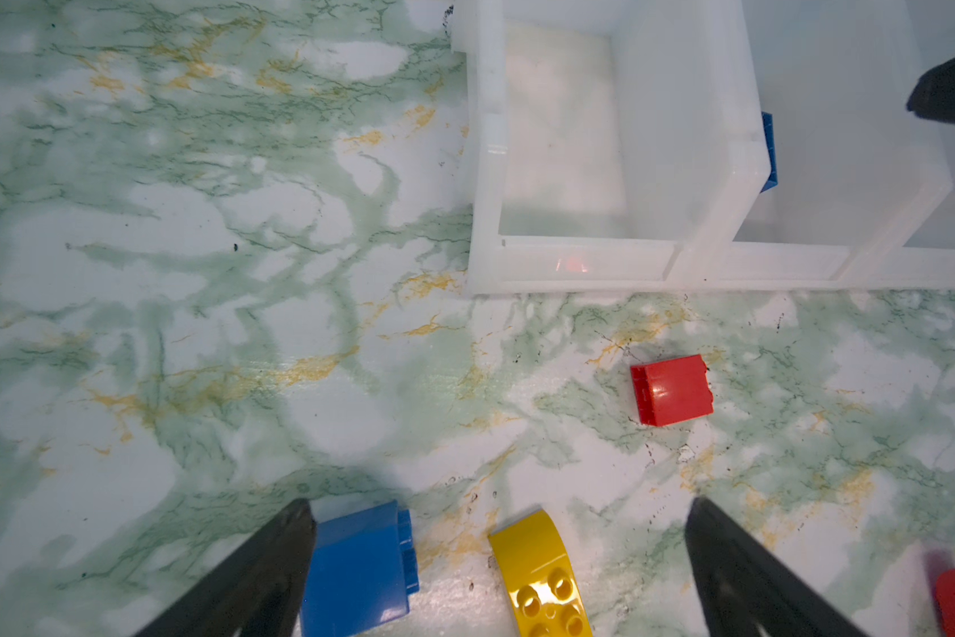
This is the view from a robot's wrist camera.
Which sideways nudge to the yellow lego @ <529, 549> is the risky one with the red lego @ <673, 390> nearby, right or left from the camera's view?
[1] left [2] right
2

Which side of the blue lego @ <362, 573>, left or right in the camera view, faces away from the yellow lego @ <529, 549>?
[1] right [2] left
2

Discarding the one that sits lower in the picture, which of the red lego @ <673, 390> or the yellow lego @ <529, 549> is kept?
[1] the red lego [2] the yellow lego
1

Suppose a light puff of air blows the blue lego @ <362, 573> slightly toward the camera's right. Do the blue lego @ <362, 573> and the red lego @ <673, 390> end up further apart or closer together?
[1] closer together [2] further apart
1

